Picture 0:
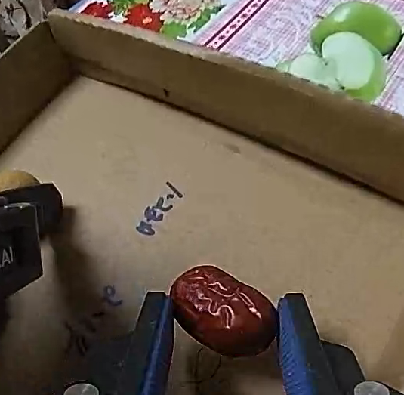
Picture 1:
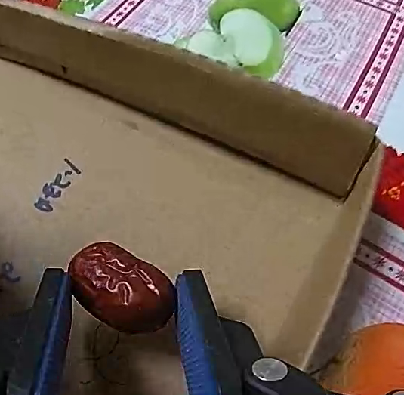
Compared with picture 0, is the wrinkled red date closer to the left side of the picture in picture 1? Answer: yes
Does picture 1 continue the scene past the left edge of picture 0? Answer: no
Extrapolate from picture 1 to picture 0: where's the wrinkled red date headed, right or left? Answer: right
